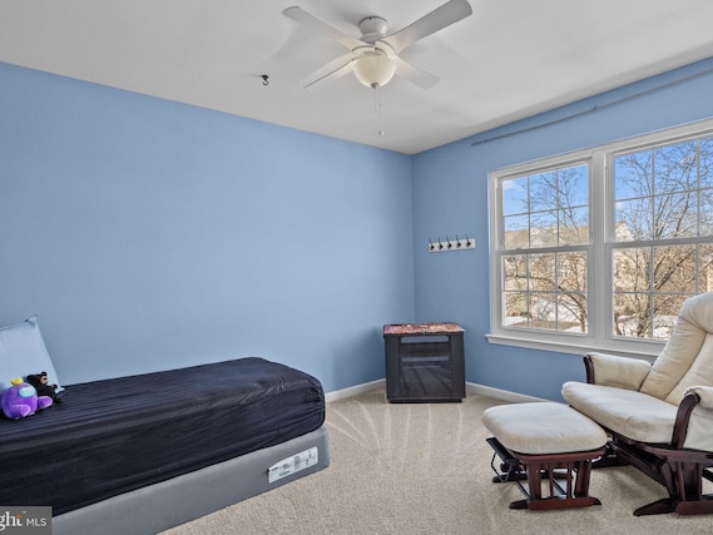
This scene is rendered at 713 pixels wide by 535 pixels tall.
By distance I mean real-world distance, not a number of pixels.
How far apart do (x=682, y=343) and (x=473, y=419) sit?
1.54 meters

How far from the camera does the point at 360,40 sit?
213cm

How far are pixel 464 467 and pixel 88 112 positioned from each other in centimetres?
326

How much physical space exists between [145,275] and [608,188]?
3456 mm

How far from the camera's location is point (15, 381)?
2.07 meters

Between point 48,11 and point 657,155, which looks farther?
point 657,155

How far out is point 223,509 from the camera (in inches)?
86.2

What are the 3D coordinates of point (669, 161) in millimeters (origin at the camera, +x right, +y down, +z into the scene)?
(2180, -740, 2842)

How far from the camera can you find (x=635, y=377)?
8.28 ft

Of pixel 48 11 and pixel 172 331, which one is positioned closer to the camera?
pixel 48 11

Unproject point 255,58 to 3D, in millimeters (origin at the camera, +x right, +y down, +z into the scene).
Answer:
(-593, -1226, 2452)

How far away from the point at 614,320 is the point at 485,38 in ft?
7.36

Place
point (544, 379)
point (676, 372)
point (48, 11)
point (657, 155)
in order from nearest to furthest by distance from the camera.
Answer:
point (48, 11)
point (676, 372)
point (657, 155)
point (544, 379)

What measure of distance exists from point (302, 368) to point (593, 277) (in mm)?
2526

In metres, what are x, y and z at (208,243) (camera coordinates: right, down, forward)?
(-1.13, -0.18, 3.21)

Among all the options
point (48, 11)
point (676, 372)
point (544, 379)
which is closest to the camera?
point (48, 11)

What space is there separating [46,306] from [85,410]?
0.86 metres

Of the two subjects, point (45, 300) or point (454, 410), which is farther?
point (454, 410)

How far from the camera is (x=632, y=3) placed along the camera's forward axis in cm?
198

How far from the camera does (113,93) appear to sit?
9.23 feet

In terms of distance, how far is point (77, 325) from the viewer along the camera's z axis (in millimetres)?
2661

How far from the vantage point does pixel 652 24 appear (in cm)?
216

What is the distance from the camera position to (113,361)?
2.78 metres
